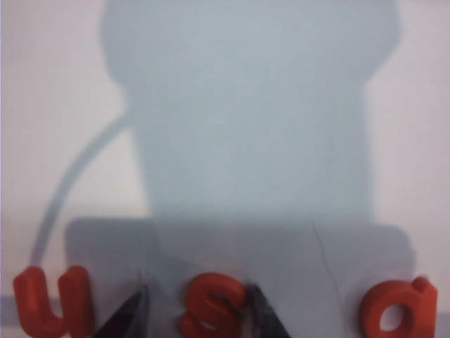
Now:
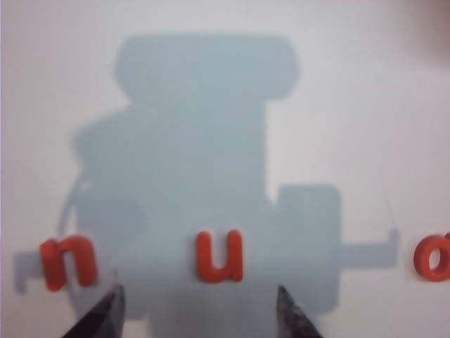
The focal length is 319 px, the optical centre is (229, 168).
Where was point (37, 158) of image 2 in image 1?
out of view
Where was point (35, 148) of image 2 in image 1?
out of view
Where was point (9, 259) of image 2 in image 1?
out of view
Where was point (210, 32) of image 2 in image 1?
out of view
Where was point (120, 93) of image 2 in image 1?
out of view
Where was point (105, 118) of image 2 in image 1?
out of view
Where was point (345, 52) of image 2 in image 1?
out of view
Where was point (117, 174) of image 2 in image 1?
out of view
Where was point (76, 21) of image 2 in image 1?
out of view
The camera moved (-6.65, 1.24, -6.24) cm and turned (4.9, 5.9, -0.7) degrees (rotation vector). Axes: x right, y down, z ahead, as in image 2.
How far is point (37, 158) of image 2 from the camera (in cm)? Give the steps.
Same point in image 1: out of view, so can't triangulate
Depth ≈ 14.9 cm
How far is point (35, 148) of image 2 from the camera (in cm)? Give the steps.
Same point in image 1: out of view, so can't triangulate
Depth ≈ 14.9 cm
